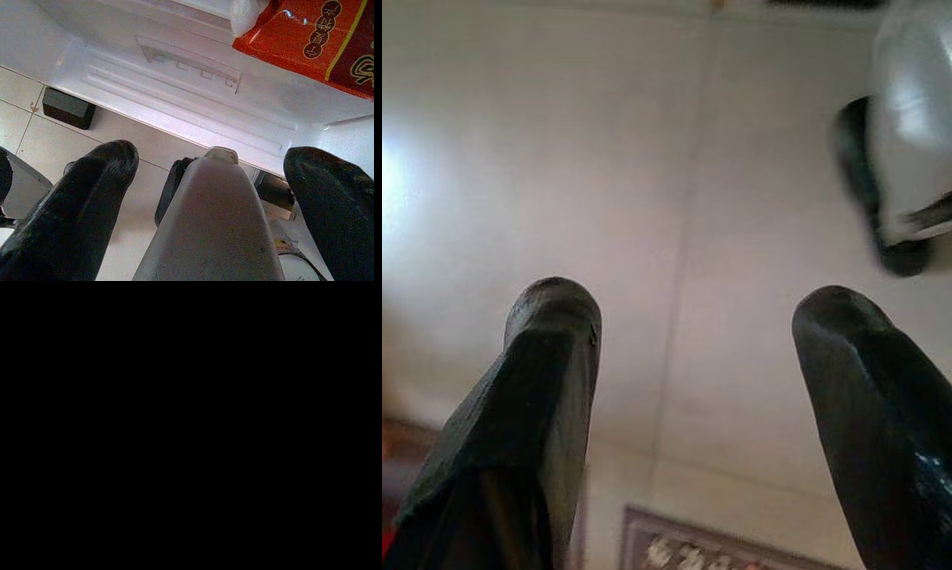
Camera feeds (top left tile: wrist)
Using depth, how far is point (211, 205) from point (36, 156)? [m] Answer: Approx. 0.671 metres
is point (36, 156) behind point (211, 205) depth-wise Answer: Yes
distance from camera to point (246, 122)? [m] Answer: Approx. 0.405 metres
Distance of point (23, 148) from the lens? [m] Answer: Approx. 0.636 metres
